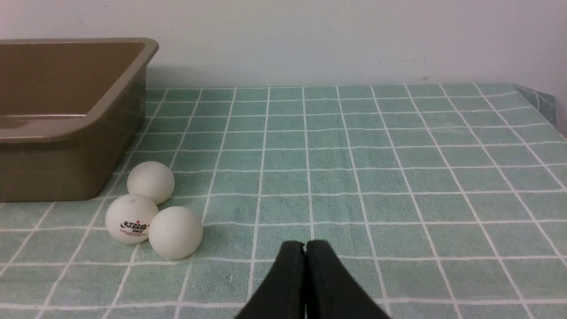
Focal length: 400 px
Operator: Give the depth of the spot at pixel x=162, y=174 relative to the camera. Use centimetres. Answer in JSON.
Robot: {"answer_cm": 35.6}
Operator: Please determine whether the spot at pixel x=2, y=47 is closer to the camera than the trio. Answer in JSON.
Robot: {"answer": false}
Operator: Where along the depth axis is the spot at pixel x=537, y=180, counting from the camera in centimetres? Answer in JSON.
Robot: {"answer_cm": 37.5}
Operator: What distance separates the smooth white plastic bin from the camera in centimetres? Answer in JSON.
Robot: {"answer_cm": null}
Operator: What's the camera depth reading for the bin in centimetres? Answer in JSON.
Robot: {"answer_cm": 34.2}
